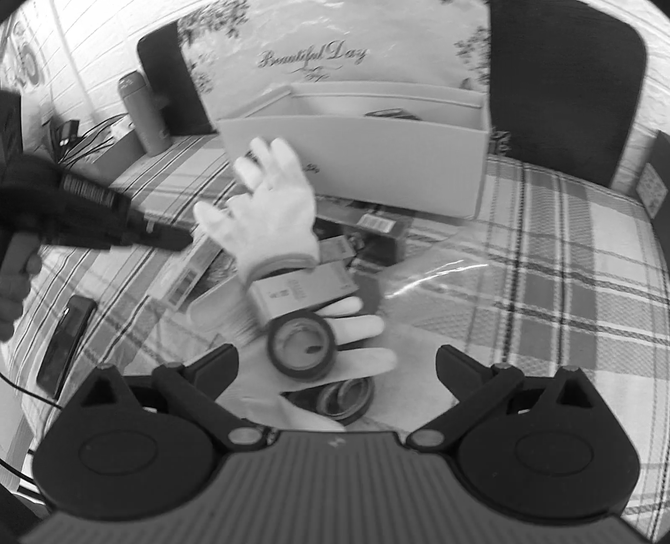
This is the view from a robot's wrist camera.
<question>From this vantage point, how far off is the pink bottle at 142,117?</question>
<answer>49.0 cm</answer>
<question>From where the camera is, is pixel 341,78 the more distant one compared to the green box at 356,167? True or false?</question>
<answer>true</answer>
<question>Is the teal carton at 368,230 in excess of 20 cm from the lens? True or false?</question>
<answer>true</answer>
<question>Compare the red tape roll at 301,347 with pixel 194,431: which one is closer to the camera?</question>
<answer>pixel 194,431</answer>
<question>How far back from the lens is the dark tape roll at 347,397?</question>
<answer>20.4 cm</answer>
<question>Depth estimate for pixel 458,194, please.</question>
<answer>25.4 cm</answer>
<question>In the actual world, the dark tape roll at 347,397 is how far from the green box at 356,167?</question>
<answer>19.8 cm</answer>
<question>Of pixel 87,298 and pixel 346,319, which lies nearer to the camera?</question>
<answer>pixel 346,319</answer>
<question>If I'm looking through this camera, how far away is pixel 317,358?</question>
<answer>20.8 cm</answer>
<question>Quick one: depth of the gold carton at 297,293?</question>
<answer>22.4 cm</answer>
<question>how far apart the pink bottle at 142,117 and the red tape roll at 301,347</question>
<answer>58.9 cm</answer>
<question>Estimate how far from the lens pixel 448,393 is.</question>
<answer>20.3 cm</answer>
